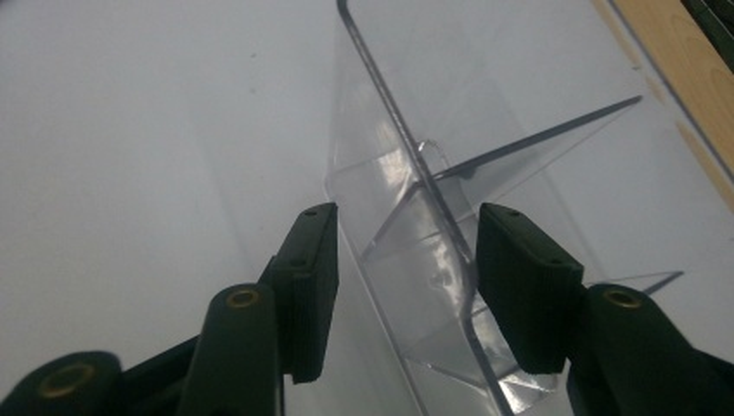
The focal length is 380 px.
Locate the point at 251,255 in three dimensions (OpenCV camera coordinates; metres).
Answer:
(-0.048, 0.020, 0.158)

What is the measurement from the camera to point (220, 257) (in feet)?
0.51

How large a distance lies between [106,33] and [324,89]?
4.14 inches

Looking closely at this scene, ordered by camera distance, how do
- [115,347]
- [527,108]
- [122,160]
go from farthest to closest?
[527,108] > [122,160] > [115,347]

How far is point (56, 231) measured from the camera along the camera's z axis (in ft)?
0.48

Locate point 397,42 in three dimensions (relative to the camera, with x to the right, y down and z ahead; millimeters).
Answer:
(16, -89, 203)

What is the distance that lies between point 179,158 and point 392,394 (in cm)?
13.4

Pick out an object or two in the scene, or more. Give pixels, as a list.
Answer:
- clear organizer (416, 215)

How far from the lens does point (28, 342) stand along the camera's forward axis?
13.6cm

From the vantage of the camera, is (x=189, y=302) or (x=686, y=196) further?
(x=686, y=196)

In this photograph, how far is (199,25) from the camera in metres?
0.19

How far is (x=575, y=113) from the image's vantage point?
20.9 cm

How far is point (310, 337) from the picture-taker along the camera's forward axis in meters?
0.07

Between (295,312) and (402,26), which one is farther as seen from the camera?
(402,26)

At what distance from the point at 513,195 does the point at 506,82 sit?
66 millimetres

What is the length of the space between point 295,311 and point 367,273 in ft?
0.32

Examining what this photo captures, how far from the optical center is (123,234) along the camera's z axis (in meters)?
0.15

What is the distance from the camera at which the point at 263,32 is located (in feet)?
0.63
